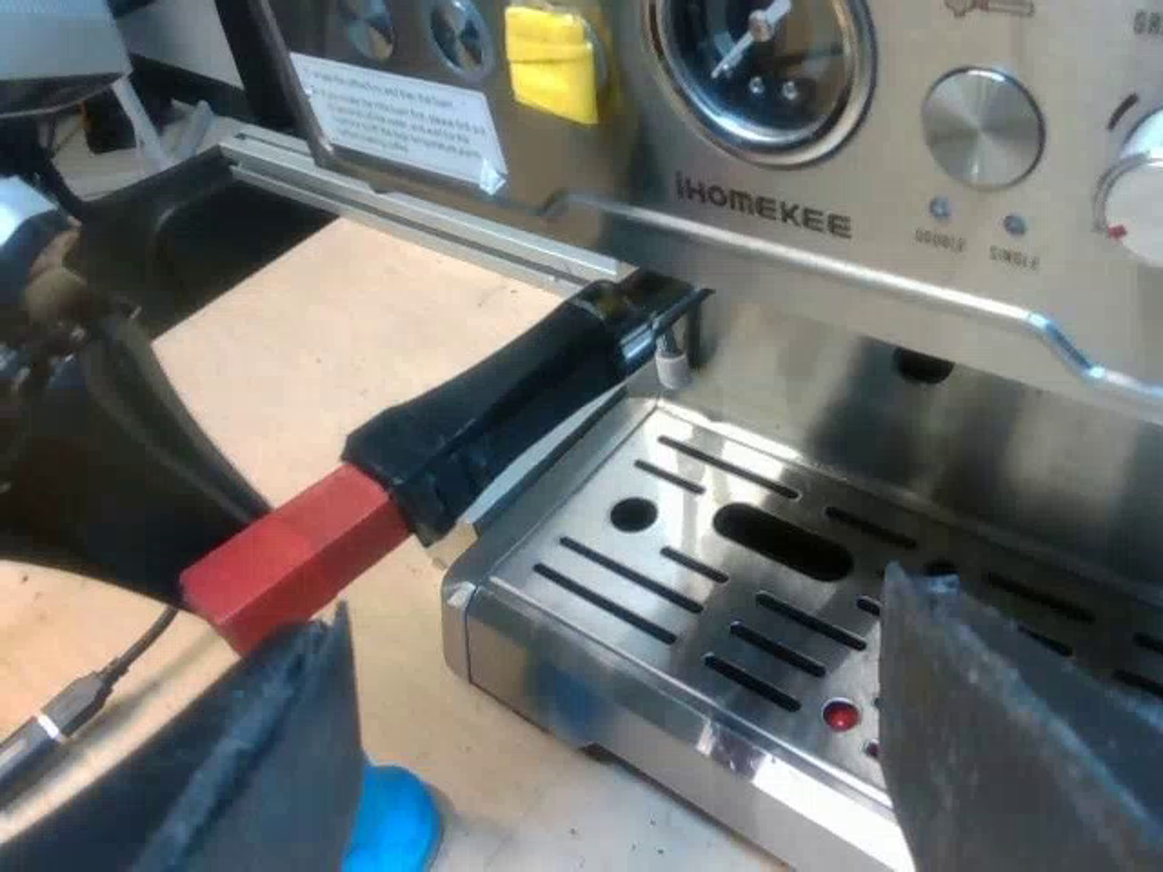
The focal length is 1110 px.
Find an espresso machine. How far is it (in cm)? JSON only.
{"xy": [911, 191], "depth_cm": 18.8}
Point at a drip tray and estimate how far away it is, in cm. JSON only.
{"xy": [673, 604], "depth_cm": 39.4}
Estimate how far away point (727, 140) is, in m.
0.21
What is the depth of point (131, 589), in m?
0.26
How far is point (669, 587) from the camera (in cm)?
39.9
